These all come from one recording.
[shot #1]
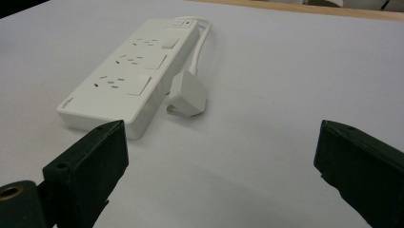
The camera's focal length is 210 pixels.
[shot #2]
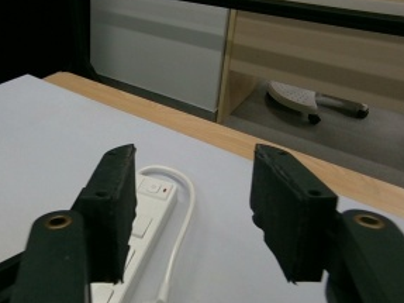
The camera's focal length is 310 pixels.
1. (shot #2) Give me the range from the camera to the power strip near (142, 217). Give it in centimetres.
Roughly 32.5 cm.
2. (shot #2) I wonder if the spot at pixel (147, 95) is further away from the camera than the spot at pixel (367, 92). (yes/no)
Yes.
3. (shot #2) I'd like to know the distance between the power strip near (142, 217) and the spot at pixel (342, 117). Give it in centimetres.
Roughly 192.8 cm.
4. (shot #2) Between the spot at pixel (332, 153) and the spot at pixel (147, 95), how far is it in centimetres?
Roughly 108.5 cm.
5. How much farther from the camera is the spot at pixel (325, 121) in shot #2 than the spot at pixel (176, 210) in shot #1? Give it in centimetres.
178.0 cm.
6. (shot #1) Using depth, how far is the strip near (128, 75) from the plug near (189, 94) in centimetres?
Roughly 8.0 cm.
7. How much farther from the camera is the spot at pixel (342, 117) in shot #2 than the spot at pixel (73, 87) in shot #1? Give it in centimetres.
173.2 cm.
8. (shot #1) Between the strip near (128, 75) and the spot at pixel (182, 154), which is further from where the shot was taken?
The strip near (128, 75).
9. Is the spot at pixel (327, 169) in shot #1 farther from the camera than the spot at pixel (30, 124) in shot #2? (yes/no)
No.
